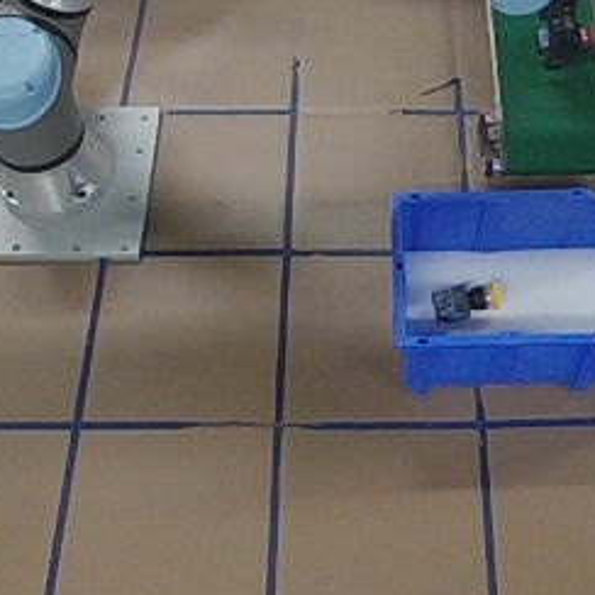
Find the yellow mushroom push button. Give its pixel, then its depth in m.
(452, 303), 1.081 m
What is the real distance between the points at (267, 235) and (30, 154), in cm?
30.7
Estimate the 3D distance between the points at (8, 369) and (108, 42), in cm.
54.8
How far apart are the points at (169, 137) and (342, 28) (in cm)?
32.5
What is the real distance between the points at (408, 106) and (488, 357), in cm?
45.3
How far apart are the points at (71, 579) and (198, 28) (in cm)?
82.8
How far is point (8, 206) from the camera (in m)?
1.190
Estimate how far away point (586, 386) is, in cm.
107.8
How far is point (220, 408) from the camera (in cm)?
107.4
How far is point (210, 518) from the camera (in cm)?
100.8
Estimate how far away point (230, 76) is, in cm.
133.7
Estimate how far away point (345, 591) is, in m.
0.969
